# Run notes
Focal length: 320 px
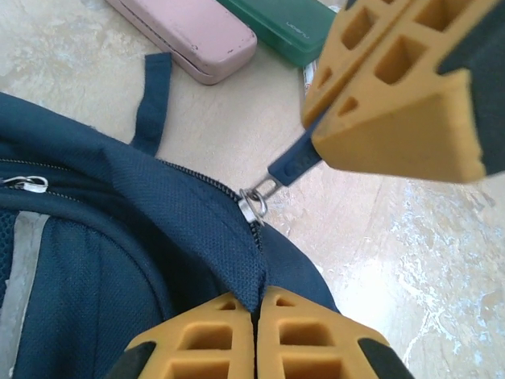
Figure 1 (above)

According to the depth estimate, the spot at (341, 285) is 23.4 centimetres from the camera.
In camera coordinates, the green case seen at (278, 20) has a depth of 29.8 centimetres.
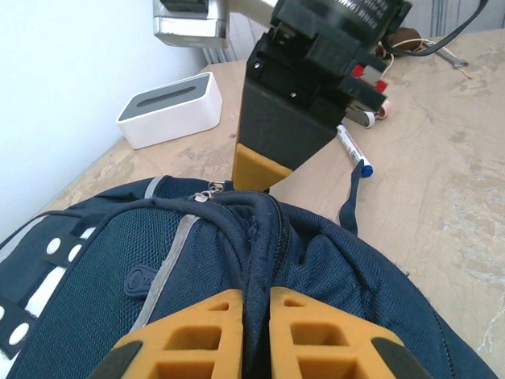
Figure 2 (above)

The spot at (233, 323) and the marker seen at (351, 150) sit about 36.1 centimetres from each other.
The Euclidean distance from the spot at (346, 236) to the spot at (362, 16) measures 11.1 centimetres.
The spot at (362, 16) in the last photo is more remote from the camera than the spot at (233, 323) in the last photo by 8.7 centimetres.
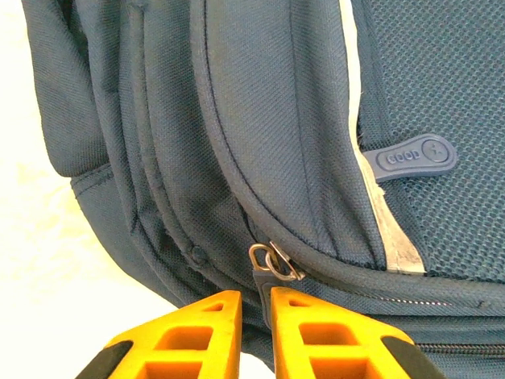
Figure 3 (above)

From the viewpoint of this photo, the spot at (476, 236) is 8.2 centimetres away.
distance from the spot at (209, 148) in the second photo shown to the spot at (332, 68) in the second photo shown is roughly 38.5 centimetres
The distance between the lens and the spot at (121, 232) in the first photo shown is 15.6 centimetres.
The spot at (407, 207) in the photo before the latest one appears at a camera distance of 31.3 centimetres.
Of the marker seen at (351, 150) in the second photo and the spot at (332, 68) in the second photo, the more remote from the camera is the marker seen at (351, 150) in the second photo.
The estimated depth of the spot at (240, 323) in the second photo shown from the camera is 7.0 centimetres.
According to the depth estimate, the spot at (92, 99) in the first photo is 25.9 centimetres from the camera.
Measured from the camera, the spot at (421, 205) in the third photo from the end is 28.1 centimetres away.
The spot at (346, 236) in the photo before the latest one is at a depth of 13.4 centimetres.
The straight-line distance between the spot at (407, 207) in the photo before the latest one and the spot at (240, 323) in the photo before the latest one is 29.0 centimetres.
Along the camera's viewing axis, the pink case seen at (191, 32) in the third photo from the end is 27.7 centimetres out.
